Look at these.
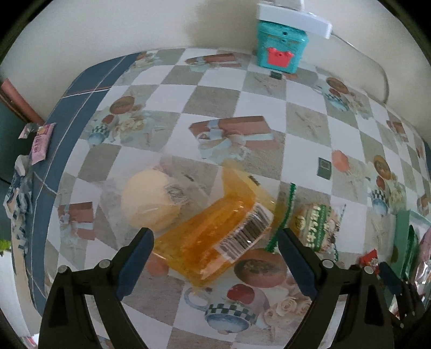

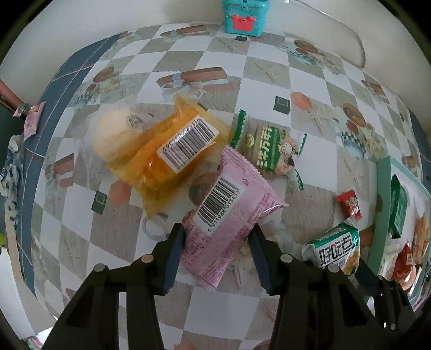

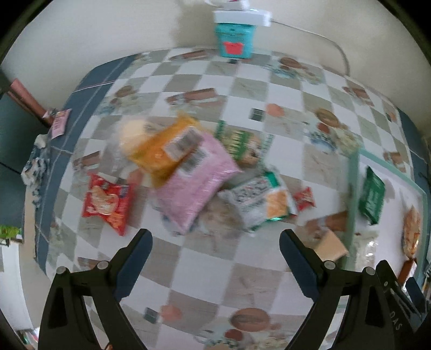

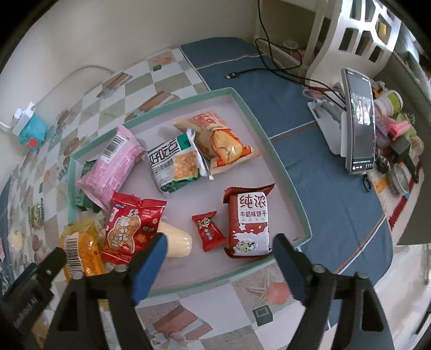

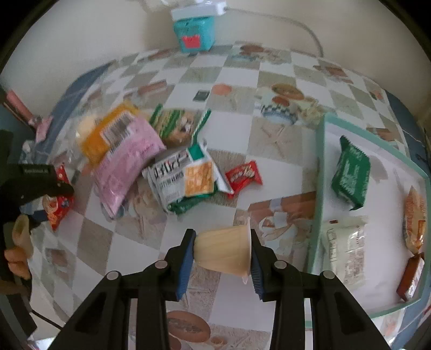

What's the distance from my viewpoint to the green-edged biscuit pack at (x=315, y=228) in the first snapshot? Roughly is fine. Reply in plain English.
Around 13 centimetres.
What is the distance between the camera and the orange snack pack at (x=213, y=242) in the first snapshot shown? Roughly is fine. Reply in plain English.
Around 11 centimetres.
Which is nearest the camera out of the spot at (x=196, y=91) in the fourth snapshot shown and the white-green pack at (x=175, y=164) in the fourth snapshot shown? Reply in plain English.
That would be the white-green pack at (x=175, y=164) in the fourth snapshot shown.
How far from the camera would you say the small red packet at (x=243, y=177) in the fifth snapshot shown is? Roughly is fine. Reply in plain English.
Close to 16 centimetres.
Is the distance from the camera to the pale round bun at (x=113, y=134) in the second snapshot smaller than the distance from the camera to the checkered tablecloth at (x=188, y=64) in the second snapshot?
yes
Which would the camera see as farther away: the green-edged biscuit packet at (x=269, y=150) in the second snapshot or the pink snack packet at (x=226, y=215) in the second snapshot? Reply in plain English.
The green-edged biscuit packet.
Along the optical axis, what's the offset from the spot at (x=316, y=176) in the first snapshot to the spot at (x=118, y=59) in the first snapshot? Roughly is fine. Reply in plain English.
13 centimetres more distance.
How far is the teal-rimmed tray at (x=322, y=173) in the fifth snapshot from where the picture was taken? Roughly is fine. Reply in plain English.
Its depth is about 14 centimetres.
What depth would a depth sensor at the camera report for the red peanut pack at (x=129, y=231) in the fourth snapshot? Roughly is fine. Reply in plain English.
15 centimetres or so.
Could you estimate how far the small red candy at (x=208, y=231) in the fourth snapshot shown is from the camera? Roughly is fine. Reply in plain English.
17 centimetres, roughly.
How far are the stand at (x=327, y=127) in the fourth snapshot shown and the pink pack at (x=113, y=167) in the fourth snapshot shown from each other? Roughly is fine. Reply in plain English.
They're about 33 centimetres apart.
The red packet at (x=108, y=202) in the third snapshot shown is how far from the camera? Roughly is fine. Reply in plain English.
The camera is 19 centimetres from the red packet at (x=108, y=202) in the third snapshot shown.
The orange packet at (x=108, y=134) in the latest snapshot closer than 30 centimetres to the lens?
yes
